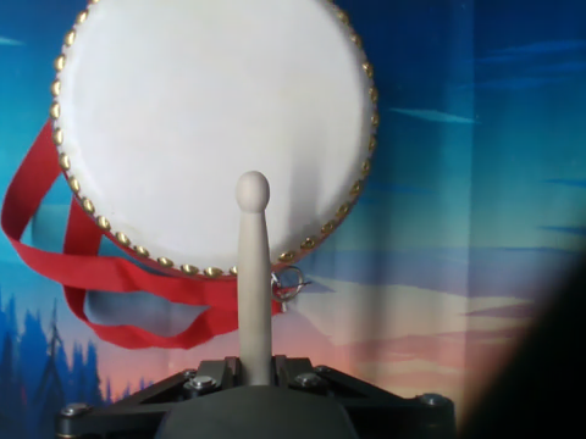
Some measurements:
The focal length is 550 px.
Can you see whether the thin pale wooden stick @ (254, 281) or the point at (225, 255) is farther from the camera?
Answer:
the point at (225, 255)
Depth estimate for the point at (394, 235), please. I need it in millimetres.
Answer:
about 406 mm
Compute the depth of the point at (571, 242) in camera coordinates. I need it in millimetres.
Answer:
about 423 mm
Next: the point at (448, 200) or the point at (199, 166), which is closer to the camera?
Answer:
the point at (199, 166)
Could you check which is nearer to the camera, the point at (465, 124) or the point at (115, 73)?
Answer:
the point at (115, 73)
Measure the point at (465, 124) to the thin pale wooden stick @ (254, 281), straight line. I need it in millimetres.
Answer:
about 290 mm
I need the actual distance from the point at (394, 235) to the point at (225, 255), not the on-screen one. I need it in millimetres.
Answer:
about 167 mm
